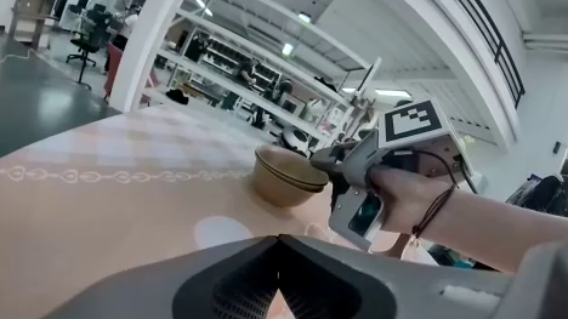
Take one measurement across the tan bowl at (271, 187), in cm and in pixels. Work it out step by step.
Real span ~ 7.9 cm
Edges: (252, 177), (306, 200)
Span in the image = sqrt((306 - 252)**2 + (200 - 177)**2) = 59 px
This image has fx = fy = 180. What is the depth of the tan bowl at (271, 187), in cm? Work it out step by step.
Depth = focal length * real span / span in the image = 180 * 7.9 / 59 = 24.1 cm
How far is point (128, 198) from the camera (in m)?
0.14
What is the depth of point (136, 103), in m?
1.63
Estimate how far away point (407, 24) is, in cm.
189.6
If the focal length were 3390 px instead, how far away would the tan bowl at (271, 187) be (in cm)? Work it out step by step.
Depth = focal length * real span / span in the image = 3390 * 7.9 / 59 = 453.9 cm
